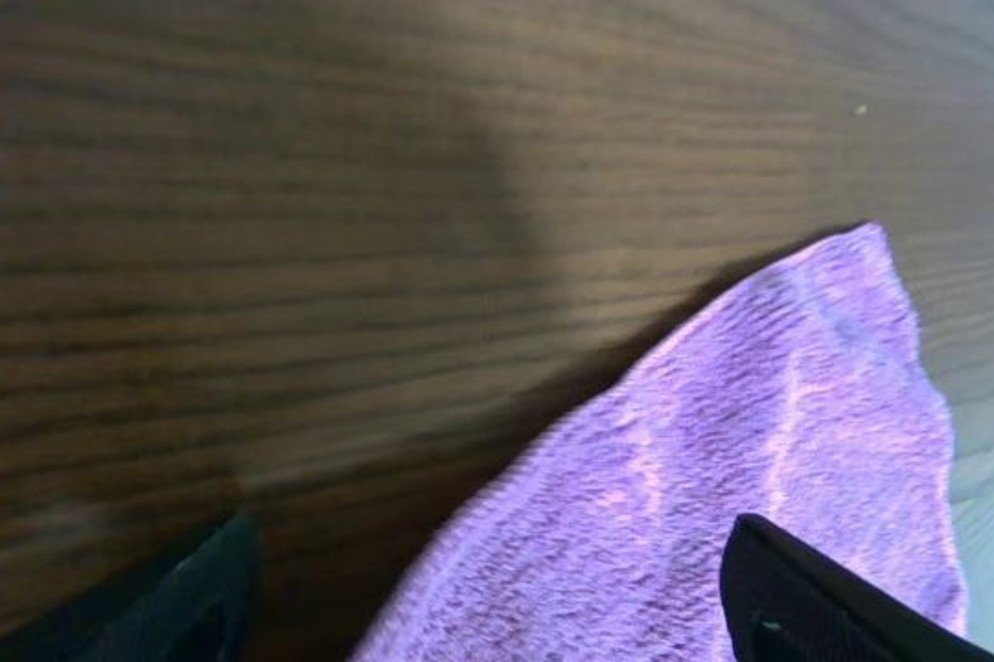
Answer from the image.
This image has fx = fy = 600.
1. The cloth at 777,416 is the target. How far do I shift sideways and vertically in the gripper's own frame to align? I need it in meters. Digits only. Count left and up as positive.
-0.088, -0.028
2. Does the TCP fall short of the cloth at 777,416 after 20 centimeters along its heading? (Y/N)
N
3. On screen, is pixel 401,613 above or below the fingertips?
below
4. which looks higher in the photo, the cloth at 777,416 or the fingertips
the cloth at 777,416
